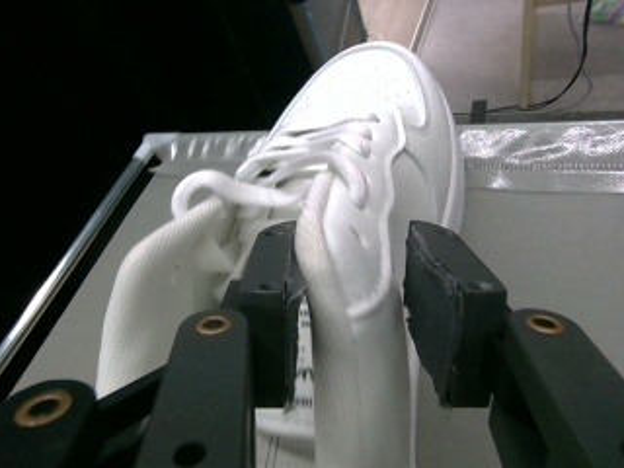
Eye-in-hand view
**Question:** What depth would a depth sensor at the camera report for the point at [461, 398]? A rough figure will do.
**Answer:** Roughly 74 mm.

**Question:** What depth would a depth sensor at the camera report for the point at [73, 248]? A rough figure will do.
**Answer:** Roughly 299 mm.

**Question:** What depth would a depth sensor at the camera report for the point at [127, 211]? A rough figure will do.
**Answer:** Roughly 316 mm.

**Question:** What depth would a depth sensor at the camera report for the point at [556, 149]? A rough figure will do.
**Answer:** Roughly 204 mm.

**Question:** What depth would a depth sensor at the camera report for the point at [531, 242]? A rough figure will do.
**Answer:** Roughly 187 mm.

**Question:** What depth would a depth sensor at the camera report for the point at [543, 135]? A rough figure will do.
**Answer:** Roughly 208 mm.

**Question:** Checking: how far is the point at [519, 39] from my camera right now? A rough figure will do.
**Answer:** Roughly 1515 mm.

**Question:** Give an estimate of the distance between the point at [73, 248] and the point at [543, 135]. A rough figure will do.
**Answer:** Roughly 303 mm.

